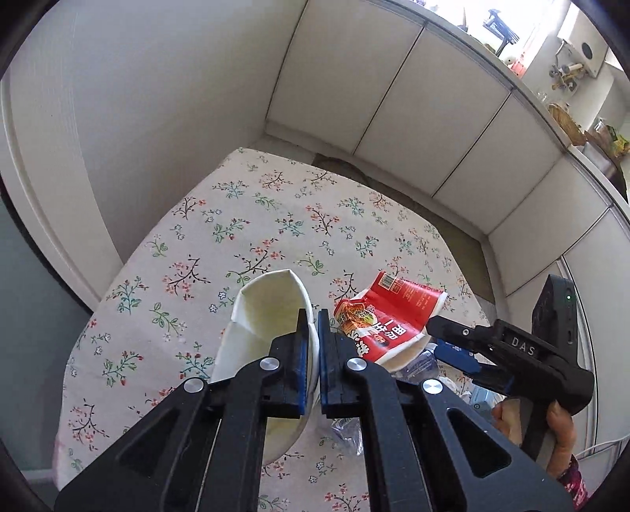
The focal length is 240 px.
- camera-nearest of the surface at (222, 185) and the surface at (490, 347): The surface at (490, 347).
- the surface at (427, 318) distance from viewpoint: 24.4cm.
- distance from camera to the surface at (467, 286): 44.0cm.
